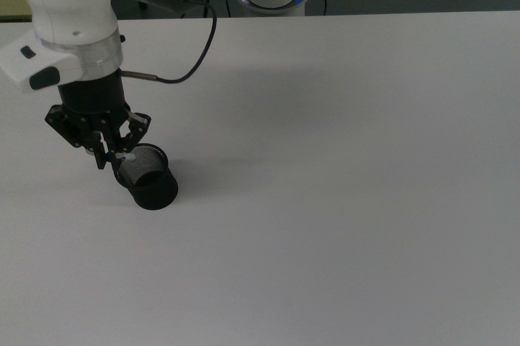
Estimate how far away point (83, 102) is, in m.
0.571
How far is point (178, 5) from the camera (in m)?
0.547
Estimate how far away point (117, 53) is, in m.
0.553
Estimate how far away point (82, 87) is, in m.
0.554
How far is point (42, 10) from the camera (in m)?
0.482
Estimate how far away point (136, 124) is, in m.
0.638
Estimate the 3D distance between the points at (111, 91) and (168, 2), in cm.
12.8
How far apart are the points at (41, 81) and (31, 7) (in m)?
0.075
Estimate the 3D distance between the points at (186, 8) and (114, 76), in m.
0.119
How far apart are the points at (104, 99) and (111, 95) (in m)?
0.010
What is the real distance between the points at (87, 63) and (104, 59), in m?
0.020
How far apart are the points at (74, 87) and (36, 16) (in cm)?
8.5
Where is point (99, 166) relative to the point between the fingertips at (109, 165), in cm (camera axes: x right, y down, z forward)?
-0.8, 0.2, -1.4
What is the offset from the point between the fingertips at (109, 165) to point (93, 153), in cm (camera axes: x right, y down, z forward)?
-1.2, -1.5, -2.8
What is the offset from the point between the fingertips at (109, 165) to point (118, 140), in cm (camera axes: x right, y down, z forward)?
2.6, -3.4, -3.3
